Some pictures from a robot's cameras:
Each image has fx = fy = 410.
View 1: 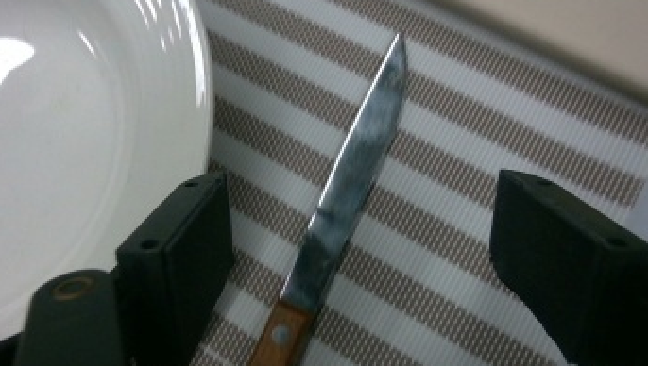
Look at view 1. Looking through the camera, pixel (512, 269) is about 9.3 centimeters away.
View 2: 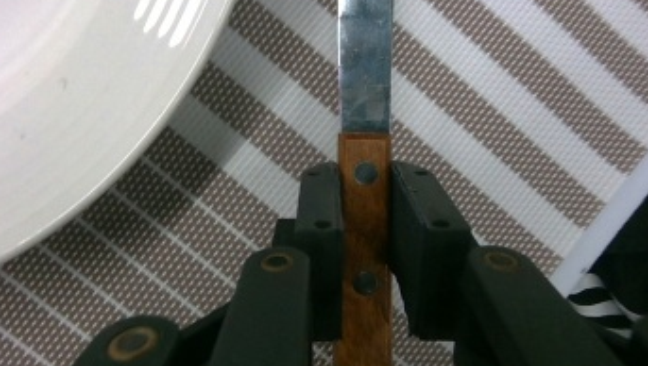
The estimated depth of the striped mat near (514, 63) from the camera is 12.7 centimeters.
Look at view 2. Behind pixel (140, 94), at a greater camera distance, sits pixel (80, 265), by 2.7 centimeters.
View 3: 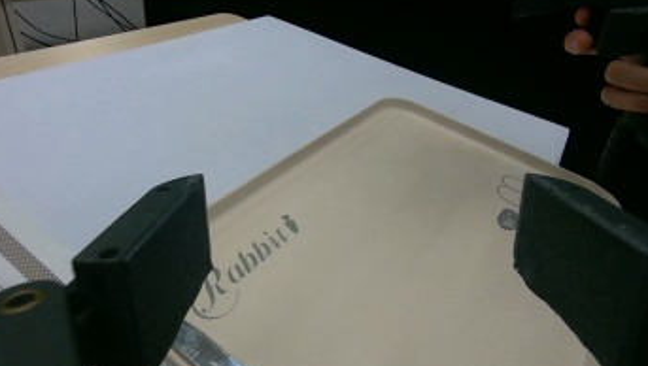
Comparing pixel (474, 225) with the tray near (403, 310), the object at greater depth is pixel (474, 225).
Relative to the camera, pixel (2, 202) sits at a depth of 28.8 centimeters.
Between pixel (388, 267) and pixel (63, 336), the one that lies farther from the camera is pixel (388, 267).
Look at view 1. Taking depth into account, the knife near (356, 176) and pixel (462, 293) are 5.4 centimeters apart.
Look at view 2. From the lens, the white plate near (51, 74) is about 10.9 centimeters away.
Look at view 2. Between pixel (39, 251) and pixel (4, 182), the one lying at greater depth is pixel (39, 251).
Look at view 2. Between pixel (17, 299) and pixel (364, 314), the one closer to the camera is pixel (364, 314).
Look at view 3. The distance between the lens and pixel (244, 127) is 41.5 centimeters.
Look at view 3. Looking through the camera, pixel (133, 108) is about 40.9 centimeters away.
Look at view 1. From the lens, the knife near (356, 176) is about 14.8 centimeters away.
